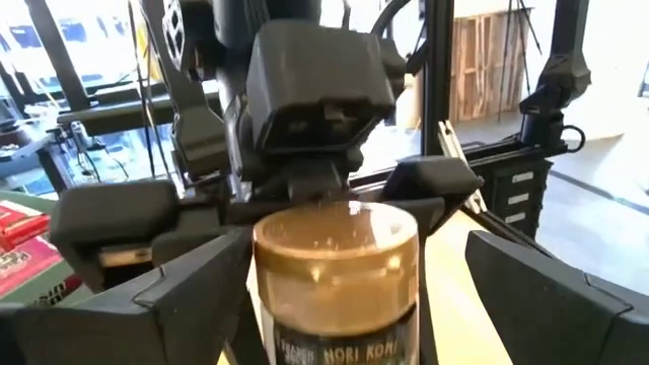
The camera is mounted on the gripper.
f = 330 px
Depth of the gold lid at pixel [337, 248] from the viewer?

around 9.1 centimetres

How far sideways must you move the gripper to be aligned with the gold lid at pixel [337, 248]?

left: 0.7 centimetres

